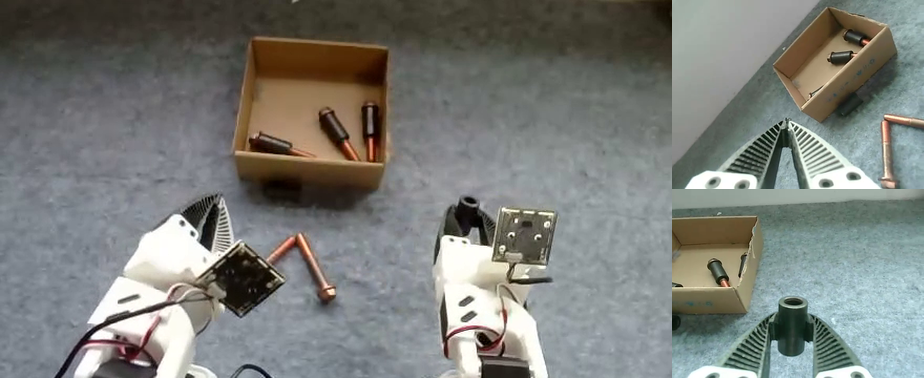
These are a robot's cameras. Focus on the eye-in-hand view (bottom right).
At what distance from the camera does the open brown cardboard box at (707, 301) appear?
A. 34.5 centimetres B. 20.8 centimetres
B. 20.8 centimetres
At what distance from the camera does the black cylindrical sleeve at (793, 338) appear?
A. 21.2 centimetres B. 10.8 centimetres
B. 10.8 centimetres
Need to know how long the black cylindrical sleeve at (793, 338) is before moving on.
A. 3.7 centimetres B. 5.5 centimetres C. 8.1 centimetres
A. 3.7 centimetres
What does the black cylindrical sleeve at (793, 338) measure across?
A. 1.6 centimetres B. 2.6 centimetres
A. 1.6 centimetres
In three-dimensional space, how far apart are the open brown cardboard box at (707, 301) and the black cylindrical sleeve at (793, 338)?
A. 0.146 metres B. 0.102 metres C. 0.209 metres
A. 0.146 metres
